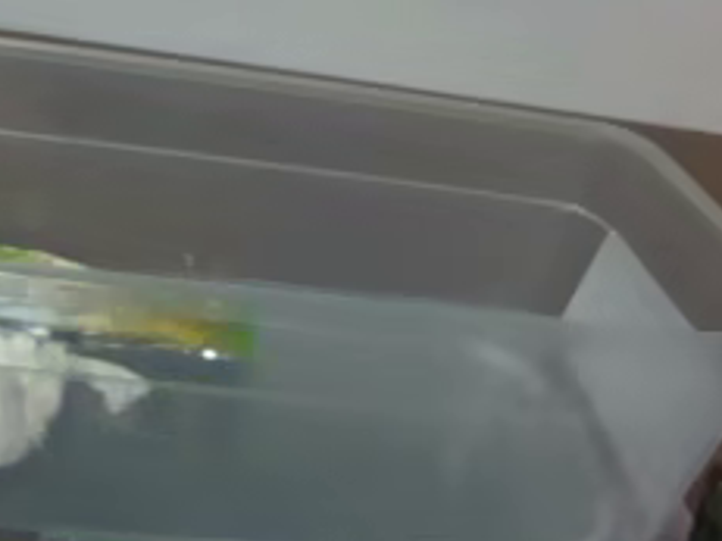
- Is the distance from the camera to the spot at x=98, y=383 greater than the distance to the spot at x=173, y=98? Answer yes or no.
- No.
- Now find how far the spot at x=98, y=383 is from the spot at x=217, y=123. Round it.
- Roughly 12 centimeters.
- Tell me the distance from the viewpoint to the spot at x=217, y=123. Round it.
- Roughly 35 centimeters.
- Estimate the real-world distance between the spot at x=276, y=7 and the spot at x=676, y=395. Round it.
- Roughly 38 centimeters.
